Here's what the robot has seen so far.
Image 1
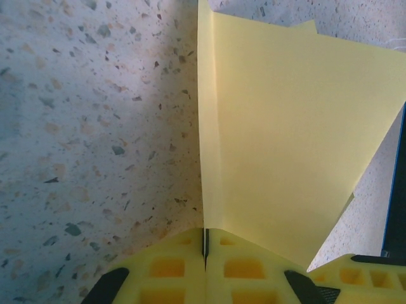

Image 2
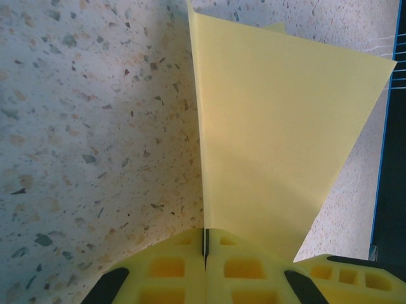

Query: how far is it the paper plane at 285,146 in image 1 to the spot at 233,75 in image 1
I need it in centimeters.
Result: 4.4 centimetres
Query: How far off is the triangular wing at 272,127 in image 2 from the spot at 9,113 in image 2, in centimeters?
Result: 10.8 centimetres
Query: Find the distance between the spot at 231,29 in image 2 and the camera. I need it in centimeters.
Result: 11.1 centimetres
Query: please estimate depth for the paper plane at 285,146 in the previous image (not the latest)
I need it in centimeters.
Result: 12.2 centimetres
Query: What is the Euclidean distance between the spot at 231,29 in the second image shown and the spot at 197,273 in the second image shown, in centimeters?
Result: 10.0 centimetres
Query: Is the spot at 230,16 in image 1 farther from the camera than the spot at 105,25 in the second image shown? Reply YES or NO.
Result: YES
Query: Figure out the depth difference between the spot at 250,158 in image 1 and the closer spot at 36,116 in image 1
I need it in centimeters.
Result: 5.9 centimetres
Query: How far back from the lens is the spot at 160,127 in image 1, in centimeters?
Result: 8.8 centimetres
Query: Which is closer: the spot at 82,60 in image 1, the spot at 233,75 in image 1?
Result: the spot at 82,60 in image 1
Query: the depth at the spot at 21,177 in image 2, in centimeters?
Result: 6.6 centimetres
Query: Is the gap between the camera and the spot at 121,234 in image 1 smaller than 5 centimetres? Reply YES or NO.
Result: NO
